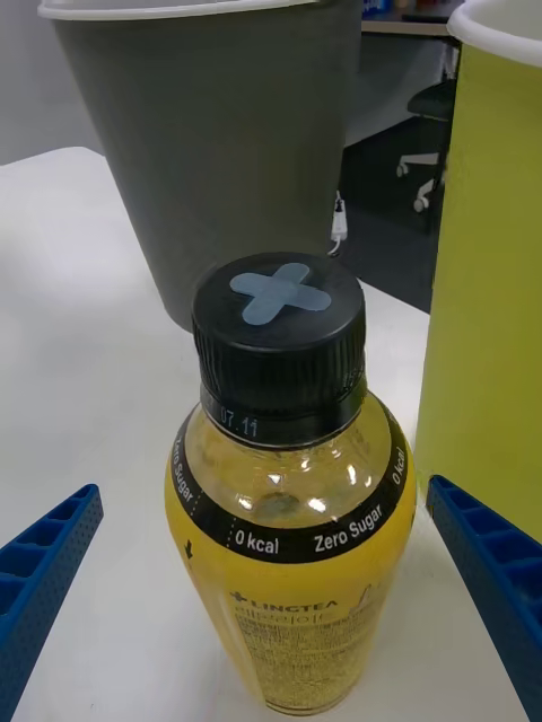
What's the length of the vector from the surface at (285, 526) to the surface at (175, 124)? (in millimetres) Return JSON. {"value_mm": 241}
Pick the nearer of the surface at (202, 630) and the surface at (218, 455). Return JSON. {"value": "surface at (218, 455)"}
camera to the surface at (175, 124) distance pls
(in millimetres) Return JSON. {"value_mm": 250}
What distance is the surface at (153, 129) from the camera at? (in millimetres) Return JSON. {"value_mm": 255}
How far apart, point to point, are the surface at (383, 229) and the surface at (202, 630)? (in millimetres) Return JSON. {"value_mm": 2041}
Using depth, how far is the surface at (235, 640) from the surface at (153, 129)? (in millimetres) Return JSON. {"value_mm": 258}
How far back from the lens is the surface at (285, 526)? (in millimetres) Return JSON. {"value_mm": 86}
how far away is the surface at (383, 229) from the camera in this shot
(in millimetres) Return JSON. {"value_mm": 2033}
